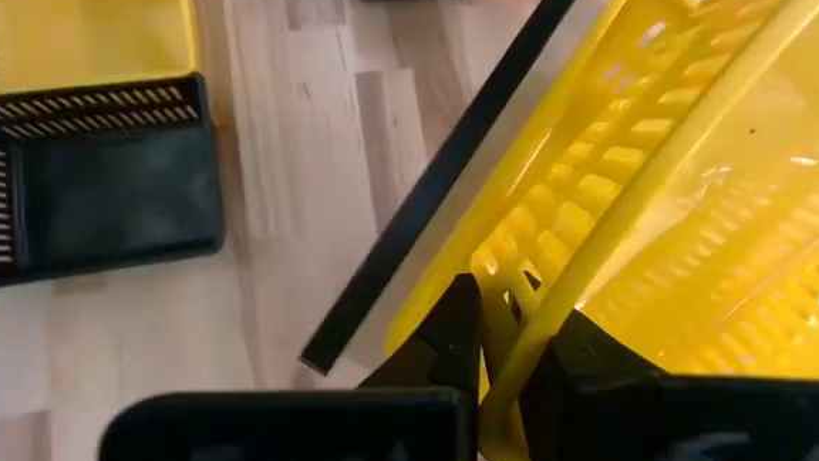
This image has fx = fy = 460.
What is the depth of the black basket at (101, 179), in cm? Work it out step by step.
True span ≈ 11.6 cm
Opposite edges: (85, 87), (105, 269)
Apparent span = √((105 − 85)² + (269 − 87)²) = 183 px
Depth = focal length × true span / apparent span = 460 × 11.6 / 183 = 29.2 cm
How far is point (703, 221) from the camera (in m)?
0.18
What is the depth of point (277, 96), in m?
0.34
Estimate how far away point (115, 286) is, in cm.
31.1
